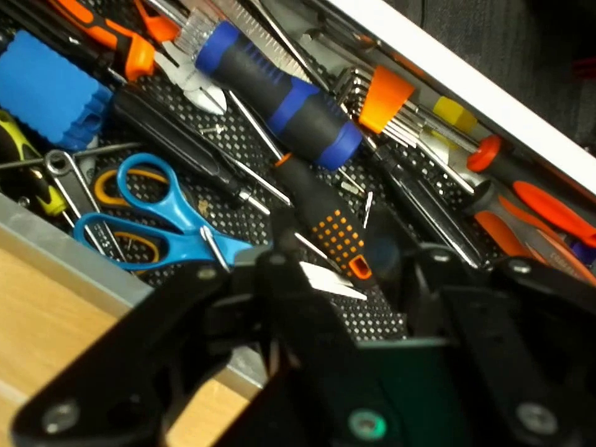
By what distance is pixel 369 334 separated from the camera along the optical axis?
323 millimetres

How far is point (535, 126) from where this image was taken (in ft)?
0.926

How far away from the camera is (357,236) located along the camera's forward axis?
304 mm

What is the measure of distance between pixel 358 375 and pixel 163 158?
0.797 ft

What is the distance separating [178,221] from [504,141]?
8.68 inches

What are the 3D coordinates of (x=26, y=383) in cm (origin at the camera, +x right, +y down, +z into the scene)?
(-12.4, 7.3, 20.0)

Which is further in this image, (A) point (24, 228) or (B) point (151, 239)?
(B) point (151, 239)

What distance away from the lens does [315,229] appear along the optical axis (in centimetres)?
30.5

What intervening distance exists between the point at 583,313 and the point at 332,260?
0.208 m

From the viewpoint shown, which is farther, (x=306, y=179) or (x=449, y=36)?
(x=449, y=36)

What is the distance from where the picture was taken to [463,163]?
0.318m

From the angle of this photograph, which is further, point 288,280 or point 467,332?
point 288,280

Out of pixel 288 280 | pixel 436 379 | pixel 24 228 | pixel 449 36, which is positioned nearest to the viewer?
pixel 436 379

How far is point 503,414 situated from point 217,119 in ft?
0.847

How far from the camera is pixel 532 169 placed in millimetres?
306

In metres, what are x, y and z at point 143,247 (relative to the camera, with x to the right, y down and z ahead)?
(-0.106, 0.016, 0.304)

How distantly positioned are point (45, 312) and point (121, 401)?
0.468ft

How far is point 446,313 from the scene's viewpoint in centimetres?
10.3

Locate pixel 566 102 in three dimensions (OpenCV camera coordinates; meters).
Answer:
(0.650, -0.296, 1.144)

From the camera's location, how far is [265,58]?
28.1 centimetres

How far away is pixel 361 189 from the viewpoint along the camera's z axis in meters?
0.320

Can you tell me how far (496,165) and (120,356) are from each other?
0.283 metres

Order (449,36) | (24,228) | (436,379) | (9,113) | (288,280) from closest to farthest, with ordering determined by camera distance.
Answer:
(436,379) → (288,280) → (24,228) → (9,113) → (449,36)
